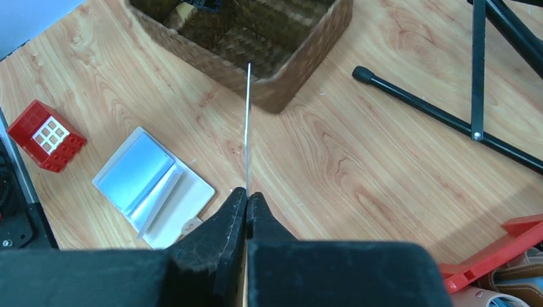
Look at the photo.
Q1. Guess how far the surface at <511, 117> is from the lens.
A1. about 14.4 inches

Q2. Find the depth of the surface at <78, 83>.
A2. about 19.0 inches

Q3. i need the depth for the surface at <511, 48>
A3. about 15.4 inches

